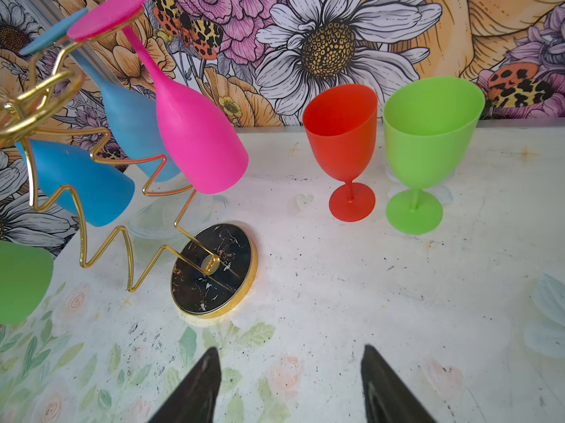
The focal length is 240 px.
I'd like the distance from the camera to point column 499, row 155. About 35.1 cm.
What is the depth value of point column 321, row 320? About 31.0 cm.
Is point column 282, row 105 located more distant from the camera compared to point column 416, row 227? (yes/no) Yes.
